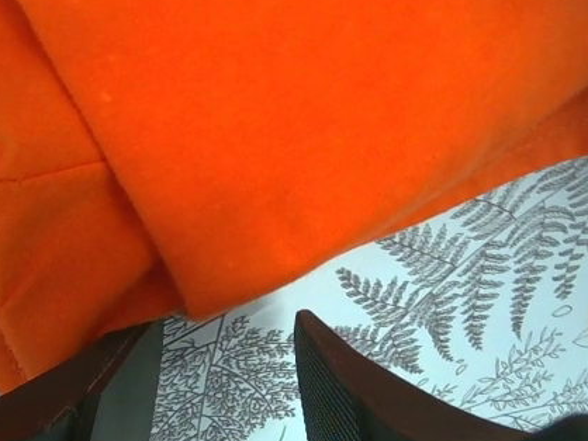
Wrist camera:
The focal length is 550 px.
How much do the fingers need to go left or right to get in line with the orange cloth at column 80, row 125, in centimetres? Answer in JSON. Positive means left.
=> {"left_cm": 2.6}
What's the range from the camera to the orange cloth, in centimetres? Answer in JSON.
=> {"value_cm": 10.3}
